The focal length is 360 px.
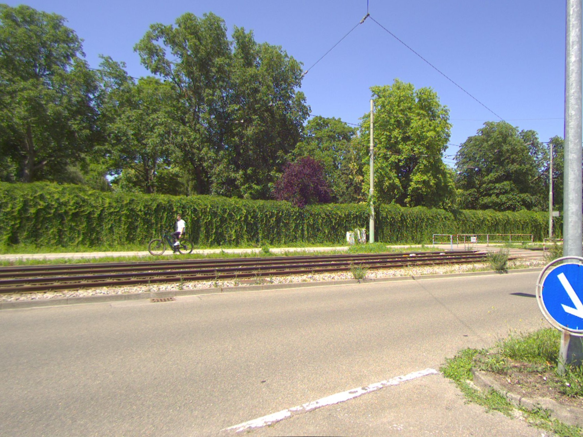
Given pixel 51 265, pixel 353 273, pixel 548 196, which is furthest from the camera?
pixel 548 196

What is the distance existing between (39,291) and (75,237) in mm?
10751

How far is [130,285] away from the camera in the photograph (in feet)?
28.7

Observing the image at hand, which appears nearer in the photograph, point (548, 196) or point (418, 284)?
point (418, 284)

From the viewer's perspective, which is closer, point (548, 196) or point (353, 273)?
point (353, 273)

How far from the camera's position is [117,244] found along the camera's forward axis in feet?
60.7

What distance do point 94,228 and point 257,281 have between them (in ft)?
42.7

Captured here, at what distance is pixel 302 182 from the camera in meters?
24.3

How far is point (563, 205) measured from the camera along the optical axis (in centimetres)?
4796

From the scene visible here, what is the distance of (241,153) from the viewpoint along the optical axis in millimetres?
30342

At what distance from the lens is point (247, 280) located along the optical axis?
931 centimetres

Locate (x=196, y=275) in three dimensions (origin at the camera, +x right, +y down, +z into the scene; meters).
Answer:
(-2.65, 1.54, 10.25)

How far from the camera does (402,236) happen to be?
93.3 ft

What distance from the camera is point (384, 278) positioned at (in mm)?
9922

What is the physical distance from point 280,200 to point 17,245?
534 inches

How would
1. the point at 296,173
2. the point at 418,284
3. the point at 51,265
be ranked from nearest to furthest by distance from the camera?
1. the point at 418,284
2. the point at 51,265
3. the point at 296,173

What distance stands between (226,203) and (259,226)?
99.2 inches

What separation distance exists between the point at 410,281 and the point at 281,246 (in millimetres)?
12266

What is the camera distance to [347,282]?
931 centimetres

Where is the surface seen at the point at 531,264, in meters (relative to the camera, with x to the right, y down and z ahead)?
(8.86, 1.63, 12.76)

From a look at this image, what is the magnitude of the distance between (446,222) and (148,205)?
24079 millimetres

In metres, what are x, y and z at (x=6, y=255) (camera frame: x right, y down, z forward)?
(-10.99, 1.38, 14.51)
